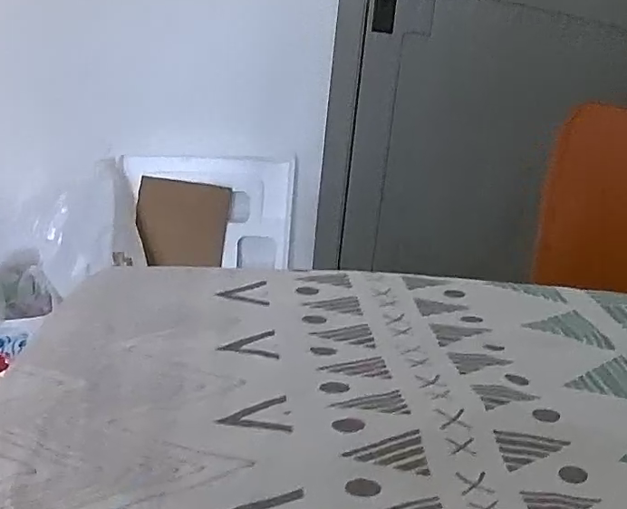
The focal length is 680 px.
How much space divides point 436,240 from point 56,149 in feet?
3.446

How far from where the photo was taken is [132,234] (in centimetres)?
165.7

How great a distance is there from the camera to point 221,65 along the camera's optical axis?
165.0 centimetres

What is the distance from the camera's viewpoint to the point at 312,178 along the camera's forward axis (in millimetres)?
1766

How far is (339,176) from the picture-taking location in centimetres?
175.8

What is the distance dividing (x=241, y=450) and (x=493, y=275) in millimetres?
1613

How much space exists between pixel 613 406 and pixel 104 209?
1367 millimetres

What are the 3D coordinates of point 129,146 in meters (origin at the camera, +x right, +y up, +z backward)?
(-0.479, 0.292, -1.707)

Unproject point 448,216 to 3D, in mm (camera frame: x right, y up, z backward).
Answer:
(364, 109, -1805)

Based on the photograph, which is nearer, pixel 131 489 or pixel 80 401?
pixel 131 489

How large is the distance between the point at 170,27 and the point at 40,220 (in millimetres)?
575

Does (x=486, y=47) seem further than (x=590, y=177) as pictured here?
Yes

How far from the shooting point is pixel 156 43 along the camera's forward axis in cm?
161.9

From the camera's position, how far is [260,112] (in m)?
1.699

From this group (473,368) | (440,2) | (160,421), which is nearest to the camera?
(160,421)

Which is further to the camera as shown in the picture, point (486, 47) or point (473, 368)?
point (486, 47)

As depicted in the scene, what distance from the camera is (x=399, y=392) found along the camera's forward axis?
16.03 inches

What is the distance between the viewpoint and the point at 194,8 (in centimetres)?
159.4

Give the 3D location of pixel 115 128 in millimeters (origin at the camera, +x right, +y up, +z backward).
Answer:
(-512, 339, -1688)

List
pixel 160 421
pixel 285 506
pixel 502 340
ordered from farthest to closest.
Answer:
pixel 502 340 → pixel 160 421 → pixel 285 506

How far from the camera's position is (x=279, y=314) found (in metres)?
0.500

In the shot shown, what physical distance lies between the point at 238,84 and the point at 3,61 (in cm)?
63.3

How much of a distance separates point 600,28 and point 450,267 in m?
0.797
